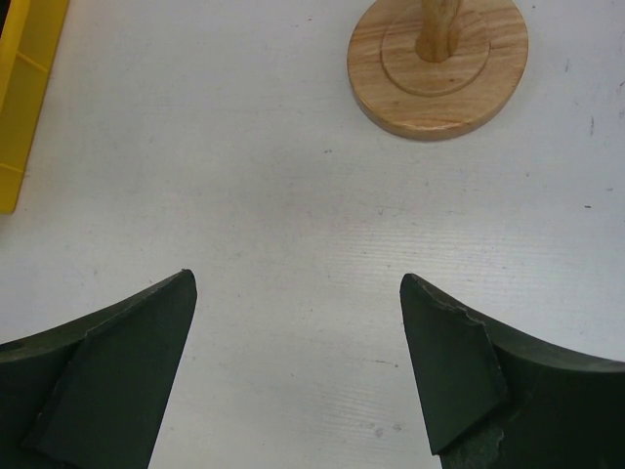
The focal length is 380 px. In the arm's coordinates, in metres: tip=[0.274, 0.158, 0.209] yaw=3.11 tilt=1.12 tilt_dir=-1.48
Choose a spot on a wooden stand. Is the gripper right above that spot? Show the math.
Wooden stand: at (437, 65)
Going straight down, the gripper lands at: (358, 305)
Offset right in the image ≈ 0.076 m
Offset up in the image ≈ 0.201 m
Image right, in the arm's axes = (cos(yaw), sin(yaw)) = (cos(3.11), sin(3.11)) = (-1.000, 0.032)
Image up, in the arm's axes = (-sin(yaw), cos(yaw)) = (-0.032, -1.000)
Move = offset right · image right + offset up · image up = 0.076 · (-1.000, 0.032) + 0.201 · (-0.032, -1.000) = (-0.082, -0.199) m
Goal = tip + move = (0.274, 0.158) + (-0.082, -0.199) = (0.192, -0.041) m
Length of the move = √((-0.082)² + (-0.199)²) = 0.215 m
Lined up (within 0.02 m)? 0.215 ≥ 0.02, so no
